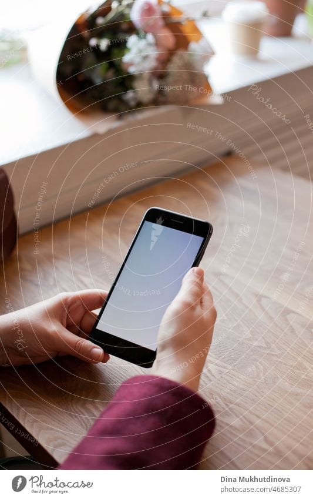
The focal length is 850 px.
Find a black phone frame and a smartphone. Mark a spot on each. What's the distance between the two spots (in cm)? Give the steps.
Black phone frame: pixel (127, 345), depth ≈ 79.4 cm
Smartphone: pixel (149, 284), depth ≈ 81.3 cm
Difference across the image ≈ 6.0 cm
Depth difference = 81.3 - 79.4 = 1.9 cm
Total distance = √(difference across the image² + depth difference²) = √(6.0² + 1.9²) = 6.3 cm
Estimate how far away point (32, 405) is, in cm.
75.5
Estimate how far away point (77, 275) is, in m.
0.930
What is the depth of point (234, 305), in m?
0.869
